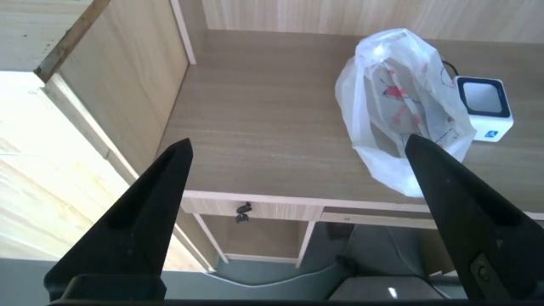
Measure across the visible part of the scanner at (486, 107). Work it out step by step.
Actual size ≈ 12.3 cm
Endpoints: (478, 78), (497, 141)
Size in pixels = sqrt((497 - 478)^2 + (141 - 78)^2) = 66 px
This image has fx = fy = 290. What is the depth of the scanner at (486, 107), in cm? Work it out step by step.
Distance = focal length * actual size / size in pixels = 290 * 12.3 / 66 = 54.0 cm
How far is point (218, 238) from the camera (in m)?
0.859
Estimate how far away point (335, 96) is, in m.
0.547
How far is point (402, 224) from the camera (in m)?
0.581
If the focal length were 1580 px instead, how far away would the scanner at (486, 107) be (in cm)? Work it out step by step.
Distance = focal length * actual size / size in pixels = 1580 * 12.3 / 66 = 294.5 cm
